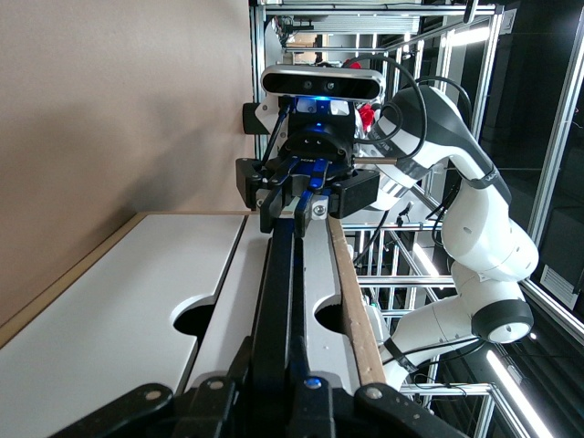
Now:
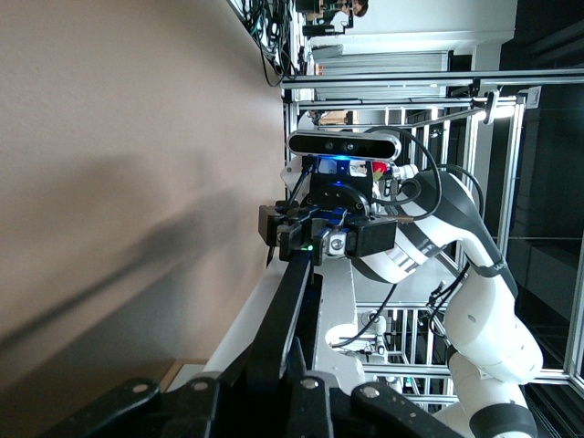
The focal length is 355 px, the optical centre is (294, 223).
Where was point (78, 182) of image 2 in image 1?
out of view
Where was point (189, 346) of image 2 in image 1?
[152, 207]
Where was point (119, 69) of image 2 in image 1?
out of view
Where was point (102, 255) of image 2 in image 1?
[20, 25]
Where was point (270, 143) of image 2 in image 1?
[235, 36]
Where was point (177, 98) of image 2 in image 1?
out of view
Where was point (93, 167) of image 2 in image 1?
out of view
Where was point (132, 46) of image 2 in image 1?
out of view
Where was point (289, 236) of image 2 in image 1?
moved
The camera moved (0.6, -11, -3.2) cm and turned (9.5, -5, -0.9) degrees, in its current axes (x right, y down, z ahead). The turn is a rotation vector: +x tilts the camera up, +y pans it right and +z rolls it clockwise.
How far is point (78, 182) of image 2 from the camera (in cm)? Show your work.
Match in image 1: out of view, so can't triangulate
Estimated depth ~ 25.1 cm
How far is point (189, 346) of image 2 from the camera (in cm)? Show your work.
Match in image 1: (152, 207)
Lens distortion: small
With the camera's turn undone = (152, 207) rotated by (-9.5, 5, 0.9) degrees = (186, 264)
Parallax in y = 264 - 346 = -82 px
Pixels from centre = 264 - 223 = 41 px
Depth = (focal length * move down - pixels from centre * move ahead) / parallax = (355 * (-11) - 41 * (-3.2)) / (-82) = (-3905 - (-131.2)) / (-82) = -3773.8 / (-82) = 46.0 cm
